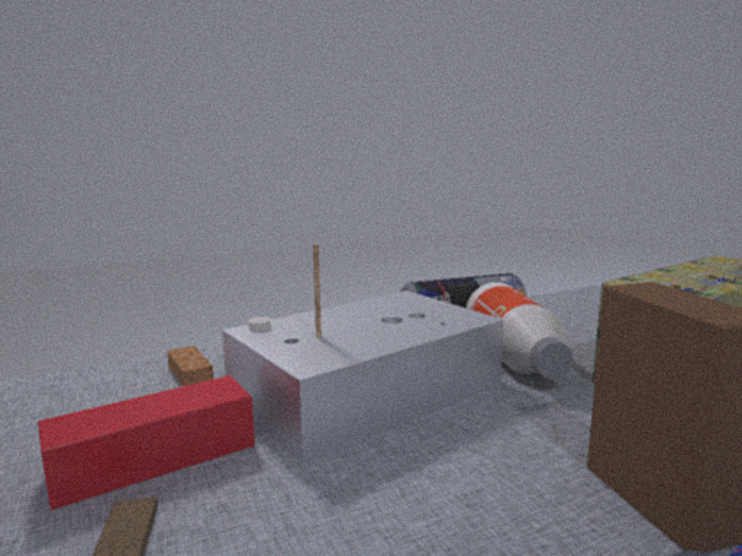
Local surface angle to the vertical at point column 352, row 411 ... 0°
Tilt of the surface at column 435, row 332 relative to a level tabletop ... 2°
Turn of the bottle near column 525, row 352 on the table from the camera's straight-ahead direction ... 7°
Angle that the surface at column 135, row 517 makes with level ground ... 0°
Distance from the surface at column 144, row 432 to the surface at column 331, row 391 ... 11.1 centimeters
